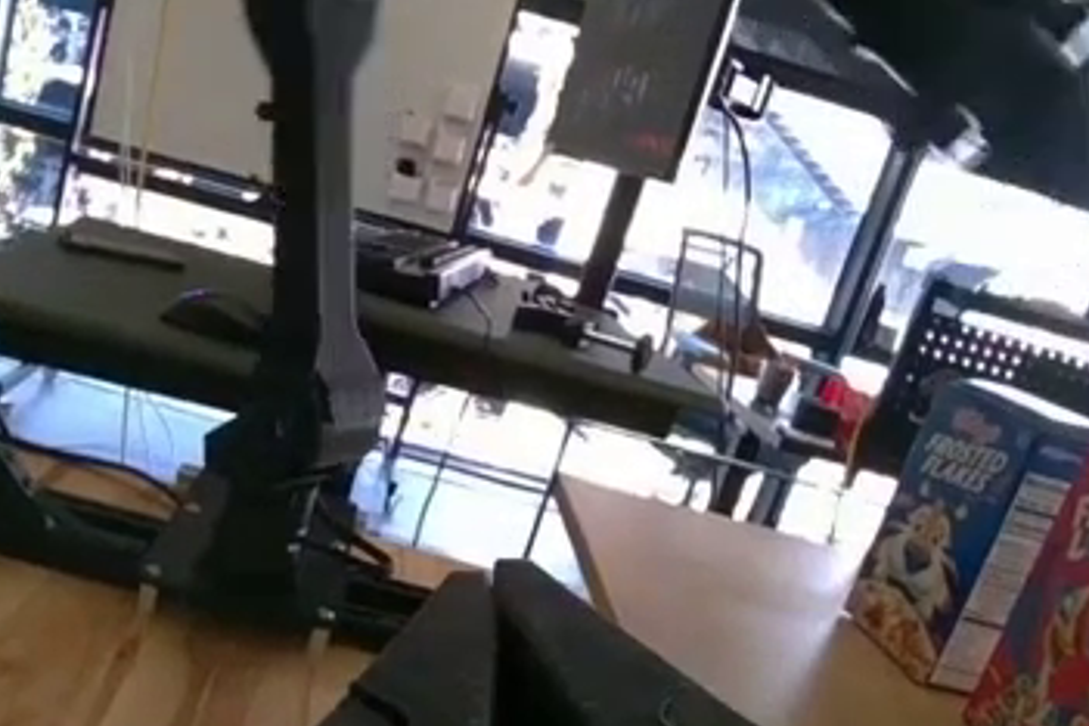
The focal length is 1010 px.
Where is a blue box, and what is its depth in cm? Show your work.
Pixel: (1000, 451)
Opposite edges: (892, 657), (1032, 398)
Size in pixels = sqrt((1032 - 892)^2 + (657 - 398)^2) = 294 px
True size ≈ 12.6 cm
Distance = focal length * true size / size in pixels = 1010 * 12.6 / 294 = 43.3 cm
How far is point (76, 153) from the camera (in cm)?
342.4
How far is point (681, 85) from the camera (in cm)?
100.6
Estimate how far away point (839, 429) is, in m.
2.397
